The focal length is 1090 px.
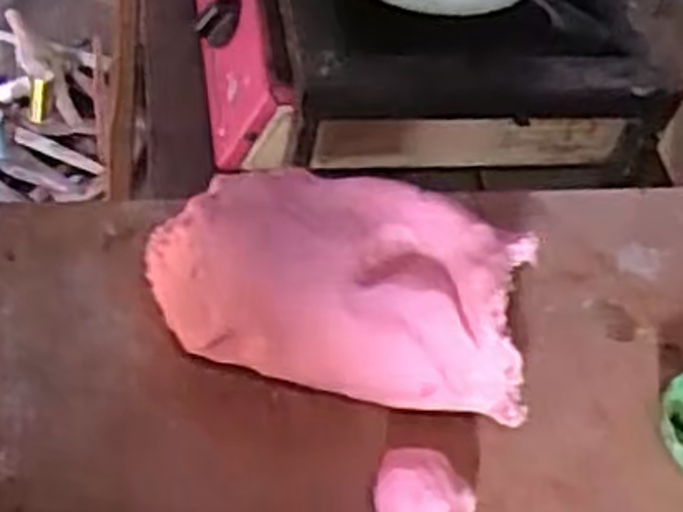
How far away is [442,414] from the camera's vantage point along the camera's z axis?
57.6 centimetres

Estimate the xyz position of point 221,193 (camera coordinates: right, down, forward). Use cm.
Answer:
(-6.0, -3.1, 53.7)

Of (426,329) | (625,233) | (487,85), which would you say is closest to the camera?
(426,329)

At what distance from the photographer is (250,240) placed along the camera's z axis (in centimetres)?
52.9

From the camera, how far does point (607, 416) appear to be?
0.60 metres

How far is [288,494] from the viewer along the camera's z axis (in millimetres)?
538

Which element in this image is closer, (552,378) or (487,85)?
(552,378)

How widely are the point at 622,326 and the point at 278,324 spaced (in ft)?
0.71

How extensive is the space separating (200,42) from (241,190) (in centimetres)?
45.7

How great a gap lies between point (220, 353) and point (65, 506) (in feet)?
0.34

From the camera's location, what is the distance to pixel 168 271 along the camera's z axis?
1.741 ft

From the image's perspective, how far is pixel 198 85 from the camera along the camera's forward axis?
1015 millimetres

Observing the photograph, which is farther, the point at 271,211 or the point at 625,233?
the point at 625,233

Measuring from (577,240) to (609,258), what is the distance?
0.080ft

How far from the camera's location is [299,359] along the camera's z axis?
1.767ft

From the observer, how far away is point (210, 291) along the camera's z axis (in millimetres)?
529

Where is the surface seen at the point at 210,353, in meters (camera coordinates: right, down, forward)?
(-0.066, 0.049, 0.547)

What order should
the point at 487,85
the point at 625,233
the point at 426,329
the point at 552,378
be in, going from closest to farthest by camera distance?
1. the point at 426,329
2. the point at 552,378
3. the point at 625,233
4. the point at 487,85

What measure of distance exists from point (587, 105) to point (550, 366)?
319mm

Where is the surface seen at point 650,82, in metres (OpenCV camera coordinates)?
(0.242, -0.137, 0.870)

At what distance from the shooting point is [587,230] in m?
0.68

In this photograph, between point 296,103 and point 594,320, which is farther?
point 296,103
